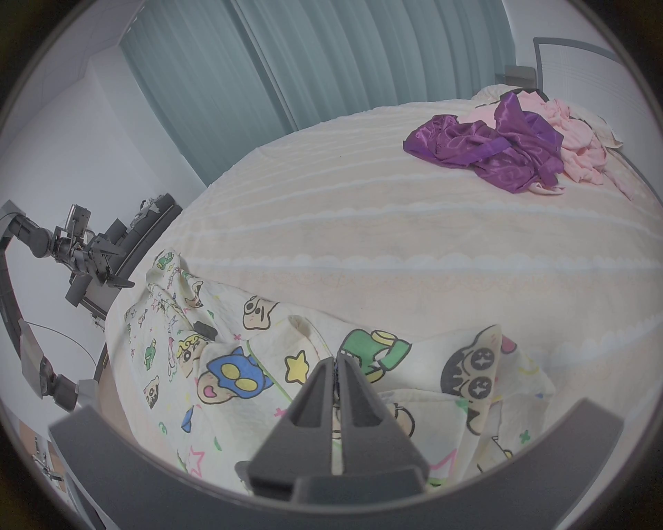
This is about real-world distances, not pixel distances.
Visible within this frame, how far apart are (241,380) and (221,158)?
2.22 metres

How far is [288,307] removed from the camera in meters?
0.14

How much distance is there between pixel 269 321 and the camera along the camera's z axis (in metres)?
0.14

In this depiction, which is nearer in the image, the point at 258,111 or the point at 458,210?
the point at 458,210

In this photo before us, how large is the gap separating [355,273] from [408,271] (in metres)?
0.04

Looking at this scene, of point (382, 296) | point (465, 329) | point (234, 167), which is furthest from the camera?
point (234, 167)

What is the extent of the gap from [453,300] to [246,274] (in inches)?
8.48

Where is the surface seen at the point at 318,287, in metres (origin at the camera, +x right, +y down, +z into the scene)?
(-0.011, 0.020, 0.159)

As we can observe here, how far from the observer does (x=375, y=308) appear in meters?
0.13

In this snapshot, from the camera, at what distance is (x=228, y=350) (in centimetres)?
11.0

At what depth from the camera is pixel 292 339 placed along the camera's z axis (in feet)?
0.36

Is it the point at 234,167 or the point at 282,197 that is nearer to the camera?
the point at 282,197

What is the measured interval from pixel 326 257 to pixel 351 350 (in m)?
0.10

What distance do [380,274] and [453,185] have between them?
160 millimetres

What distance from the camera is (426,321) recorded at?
0.11 meters

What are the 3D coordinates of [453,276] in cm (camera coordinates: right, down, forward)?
(9.5, 0.9, 12.2)

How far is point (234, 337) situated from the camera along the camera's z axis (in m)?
0.14

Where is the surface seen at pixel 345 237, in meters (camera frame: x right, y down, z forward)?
(0.016, -0.030, 0.188)

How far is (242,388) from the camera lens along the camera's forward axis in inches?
3.66

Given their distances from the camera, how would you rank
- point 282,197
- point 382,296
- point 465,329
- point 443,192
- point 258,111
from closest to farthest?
point 465,329 < point 382,296 < point 443,192 < point 282,197 < point 258,111

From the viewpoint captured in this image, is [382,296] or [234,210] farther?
[234,210]

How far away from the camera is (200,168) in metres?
1.72
